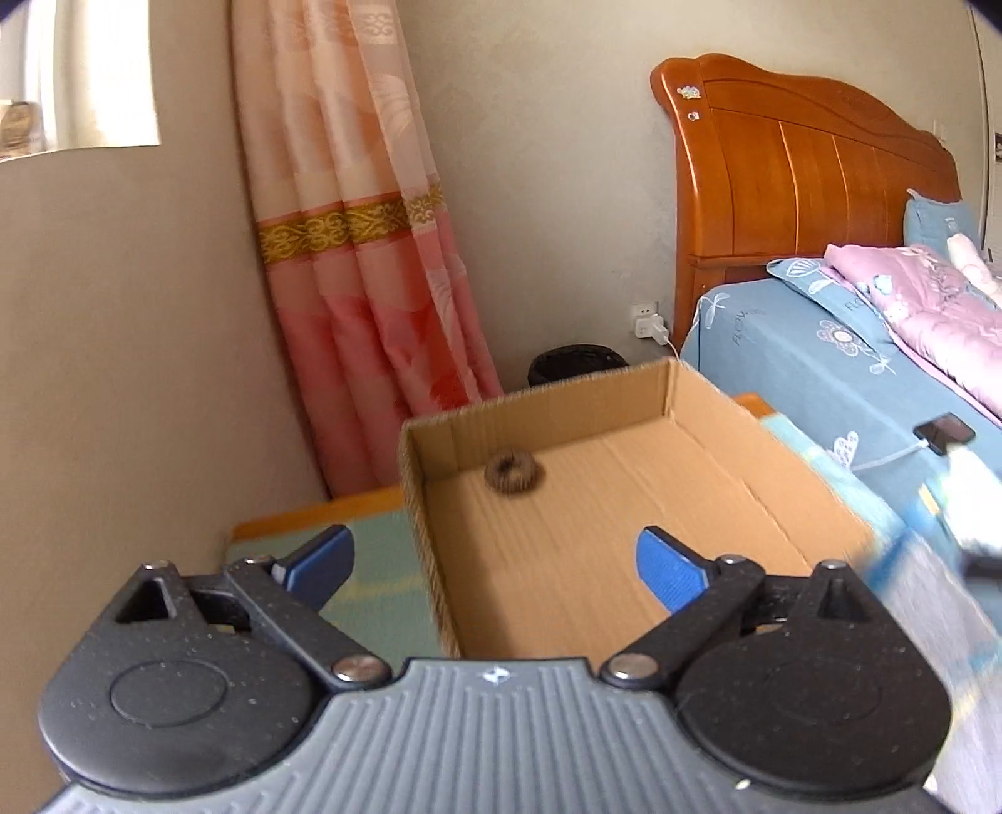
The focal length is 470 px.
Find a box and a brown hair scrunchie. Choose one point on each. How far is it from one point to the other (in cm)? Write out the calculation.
Box: pixel (533, 575), depth ≈ 29.4 cm
Brown hair scrunchie: pixel (513, 470), depth ≈ 37.2 cm
Gap in the image plane ≈ 6.2 cm
Depth gap = 37.2 - 29.4 = 7.8 cm
Total distance = √(gap in the image plane² + depth gap²) = √(6.2² + 7.8²) = 10.0 cm
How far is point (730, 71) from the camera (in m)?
0.849
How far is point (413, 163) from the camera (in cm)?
63.3
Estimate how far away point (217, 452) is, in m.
0.392
